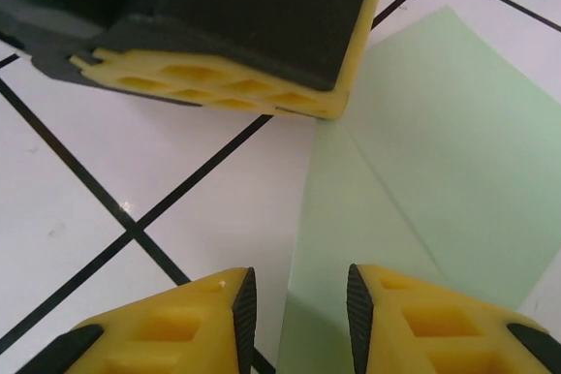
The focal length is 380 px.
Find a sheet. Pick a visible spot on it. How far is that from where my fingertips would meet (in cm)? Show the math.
Where the fingertips would meet: at (303, 286), depth: about 9.3 cm
Sheet: at (451, 161), depth: about 14.7 cm
Forward = object depth - fingertip depth = 14.7 - 9.3 = 5.4 cm
Right of the fingertips: about 5.8 cm
Down from the fingertips: about -2.8 cm
Straight-line distance = sqrt(forward^2 + right^2 + down^2) = sqrt(5.4^2 + 5.8^2 + (-2.8)^2) = 8.4 cm
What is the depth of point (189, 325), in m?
0.072
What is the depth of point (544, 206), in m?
0.139
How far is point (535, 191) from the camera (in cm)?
14.2
